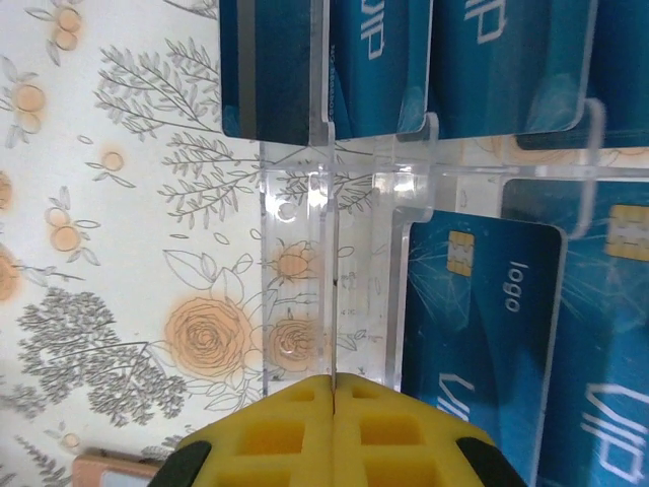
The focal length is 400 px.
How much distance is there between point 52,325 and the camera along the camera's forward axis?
0.185 m

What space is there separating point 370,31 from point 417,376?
4.02 inches

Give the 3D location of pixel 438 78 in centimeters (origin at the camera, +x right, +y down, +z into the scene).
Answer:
(2.9, -4.3, 10.2)

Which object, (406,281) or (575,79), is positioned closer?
(575,79)

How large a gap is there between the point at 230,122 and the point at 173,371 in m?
0.127

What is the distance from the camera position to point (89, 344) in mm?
186

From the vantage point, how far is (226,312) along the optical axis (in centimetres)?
18.2

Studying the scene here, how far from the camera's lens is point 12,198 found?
0.175m

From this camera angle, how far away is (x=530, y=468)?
0.297 ft

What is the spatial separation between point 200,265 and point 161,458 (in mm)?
103

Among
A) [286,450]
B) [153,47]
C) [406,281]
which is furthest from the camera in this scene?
[153,47]

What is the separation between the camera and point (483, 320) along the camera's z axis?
0.097 meters

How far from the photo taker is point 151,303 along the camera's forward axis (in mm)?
182

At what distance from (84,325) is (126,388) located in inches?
1.42

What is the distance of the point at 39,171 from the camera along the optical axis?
17.2 centimetres

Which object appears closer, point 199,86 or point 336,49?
point 336,49

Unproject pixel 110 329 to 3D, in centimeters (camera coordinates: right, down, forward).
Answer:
(-10.2, 4.0, 18.5)

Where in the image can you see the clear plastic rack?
(294,203)
